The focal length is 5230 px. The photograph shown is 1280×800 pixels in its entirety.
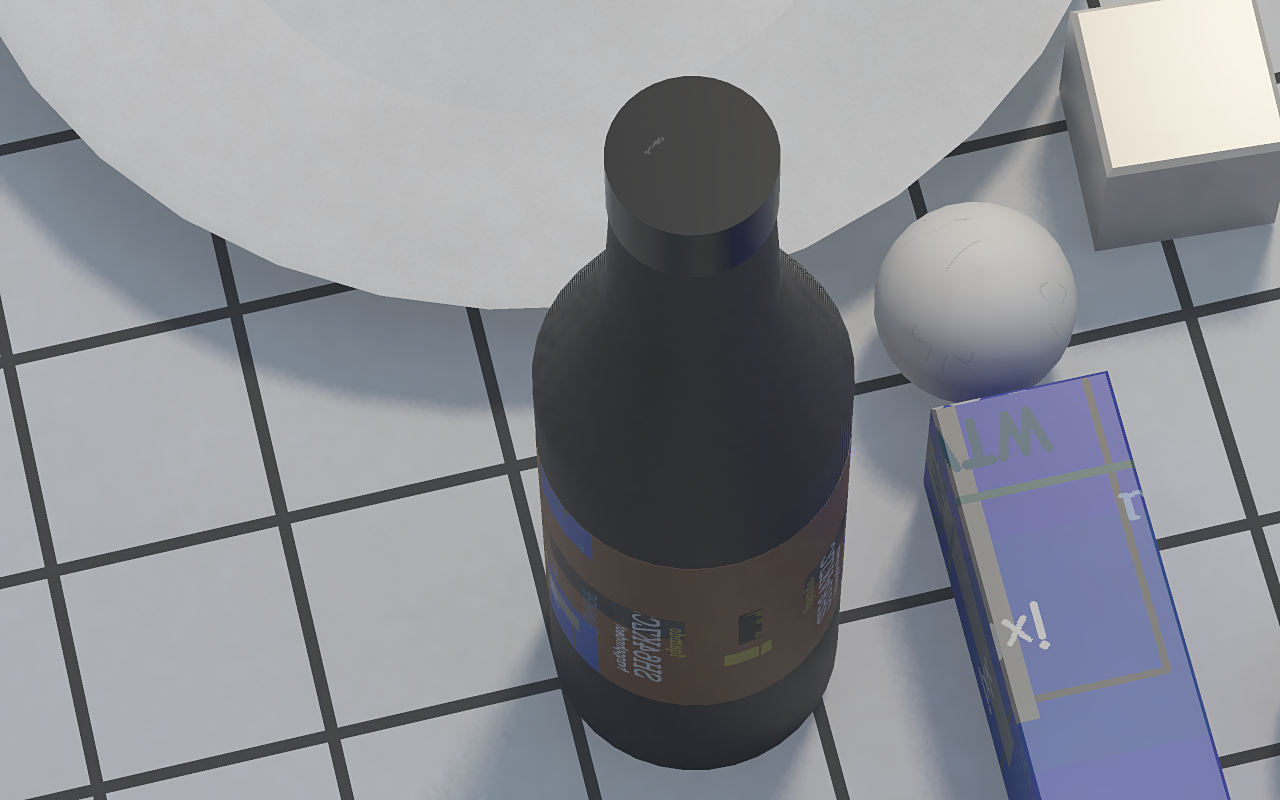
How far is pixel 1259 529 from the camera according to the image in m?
1.104

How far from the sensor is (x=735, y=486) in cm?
95.2

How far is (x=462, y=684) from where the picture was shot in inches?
43.02

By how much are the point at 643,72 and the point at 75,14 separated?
124 millimetres

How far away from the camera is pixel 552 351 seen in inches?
37.76

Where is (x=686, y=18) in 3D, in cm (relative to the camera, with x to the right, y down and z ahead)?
(1.0, -8.4, 114.9)

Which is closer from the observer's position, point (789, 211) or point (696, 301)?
point (696, 301)

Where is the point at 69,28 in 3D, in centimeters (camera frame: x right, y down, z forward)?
(-12.4, -8.1, 113.3)

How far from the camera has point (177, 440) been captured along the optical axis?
1.115 m

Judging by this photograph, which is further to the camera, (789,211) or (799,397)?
(789,211)

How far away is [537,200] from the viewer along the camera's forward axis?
3.684 ft

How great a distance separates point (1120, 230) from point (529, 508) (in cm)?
14.0

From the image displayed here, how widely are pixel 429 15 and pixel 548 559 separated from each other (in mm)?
167

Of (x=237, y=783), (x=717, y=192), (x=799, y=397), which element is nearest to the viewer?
(x=717, y=192)

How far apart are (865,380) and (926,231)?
0.043m

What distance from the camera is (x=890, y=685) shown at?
42.97 inches

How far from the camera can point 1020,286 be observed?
1.083 m

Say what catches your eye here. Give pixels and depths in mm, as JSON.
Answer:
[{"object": "cube", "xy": [1172, 119], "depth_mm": 1098}]
